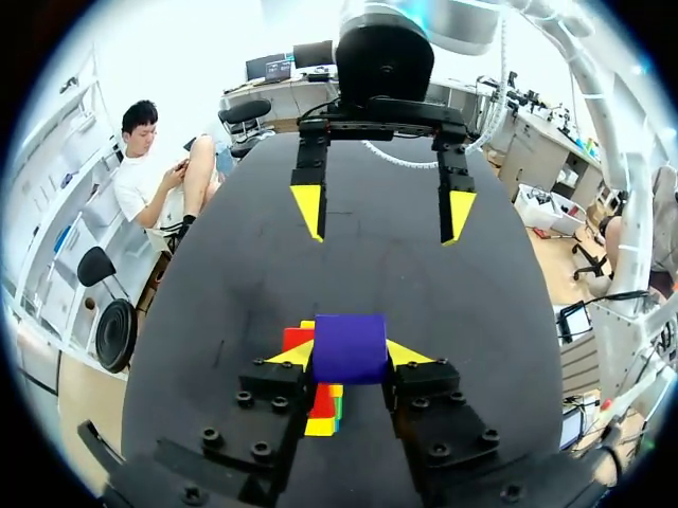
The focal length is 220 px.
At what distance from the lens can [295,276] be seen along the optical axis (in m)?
0.305

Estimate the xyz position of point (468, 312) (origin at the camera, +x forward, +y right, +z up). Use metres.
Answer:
(0.264, 0.161, -0.072)

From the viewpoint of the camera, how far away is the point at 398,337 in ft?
0.825

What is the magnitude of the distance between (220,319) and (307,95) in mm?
2904

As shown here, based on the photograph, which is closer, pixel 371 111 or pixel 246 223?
pixel 371 111

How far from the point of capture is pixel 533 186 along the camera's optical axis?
1.349 m

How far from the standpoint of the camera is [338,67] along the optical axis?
112 millimetres

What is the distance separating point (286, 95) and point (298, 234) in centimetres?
288.2

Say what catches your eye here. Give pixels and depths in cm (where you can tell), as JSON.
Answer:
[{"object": "red cube", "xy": [299, 339]}, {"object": "purple cube", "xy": [350, 347], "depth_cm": 9.0}]

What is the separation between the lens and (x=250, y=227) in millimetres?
366

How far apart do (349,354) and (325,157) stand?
13.5 cm

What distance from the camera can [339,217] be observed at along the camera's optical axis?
0.371 metres

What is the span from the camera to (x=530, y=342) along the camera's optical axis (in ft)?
0.740

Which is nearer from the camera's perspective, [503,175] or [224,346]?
[224,346]

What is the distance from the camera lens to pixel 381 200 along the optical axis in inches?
15.53

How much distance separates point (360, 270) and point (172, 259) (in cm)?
35.5

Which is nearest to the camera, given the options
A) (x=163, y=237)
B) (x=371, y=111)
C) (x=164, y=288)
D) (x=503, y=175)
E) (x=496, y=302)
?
(x=371, y=111)

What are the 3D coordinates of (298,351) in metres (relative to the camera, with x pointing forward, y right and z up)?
(0.092, -0.023, -0.042)
